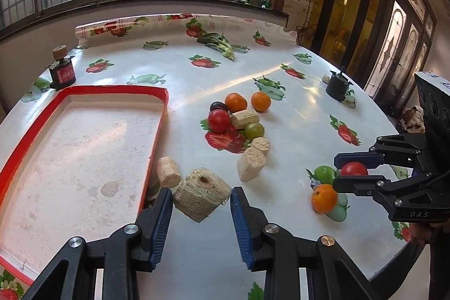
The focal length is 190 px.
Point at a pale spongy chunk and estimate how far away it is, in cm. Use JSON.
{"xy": [197, 196], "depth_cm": 11.0}
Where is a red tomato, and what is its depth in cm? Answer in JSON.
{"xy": [218, 120], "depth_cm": 26.1}
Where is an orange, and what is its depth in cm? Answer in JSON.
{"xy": [323, 199], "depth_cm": 17.9}
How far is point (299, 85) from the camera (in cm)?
42.9
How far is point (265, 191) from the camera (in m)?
0.213
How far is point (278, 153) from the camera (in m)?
0.257
